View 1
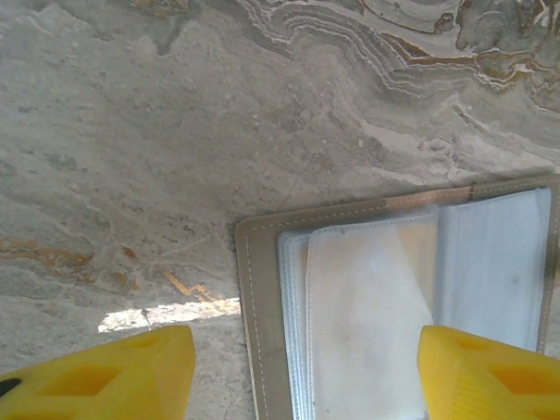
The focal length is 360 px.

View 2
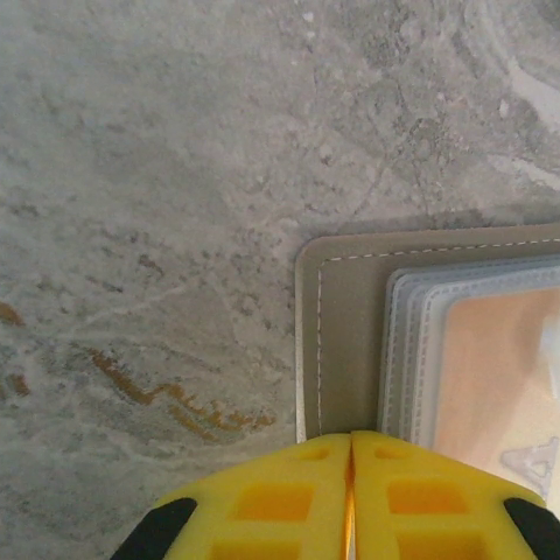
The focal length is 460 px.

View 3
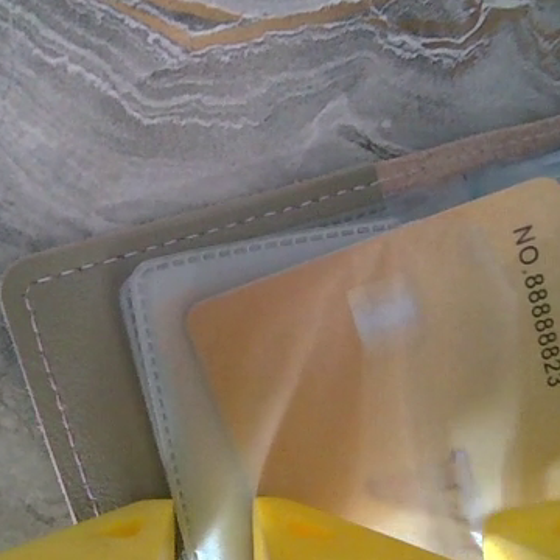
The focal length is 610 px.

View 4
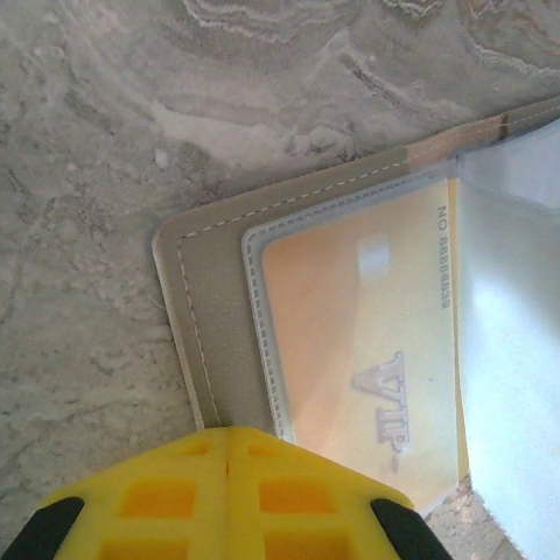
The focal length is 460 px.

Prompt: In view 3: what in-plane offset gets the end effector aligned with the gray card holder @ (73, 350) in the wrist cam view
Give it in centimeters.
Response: Left by 2.0 cm, up by 2.7 cm

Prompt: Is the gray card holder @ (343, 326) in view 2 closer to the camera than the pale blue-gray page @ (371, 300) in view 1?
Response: Yes

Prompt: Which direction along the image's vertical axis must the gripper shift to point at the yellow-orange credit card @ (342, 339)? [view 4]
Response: Up

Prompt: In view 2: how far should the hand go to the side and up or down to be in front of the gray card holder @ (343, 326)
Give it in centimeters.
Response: Left by 0.1 cm, up by 2.8 cm

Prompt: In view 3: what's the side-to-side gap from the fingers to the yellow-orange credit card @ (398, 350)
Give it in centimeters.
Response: Right by 2.9 cm

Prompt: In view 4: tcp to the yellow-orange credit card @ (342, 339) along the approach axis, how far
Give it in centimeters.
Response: 1.6 cm

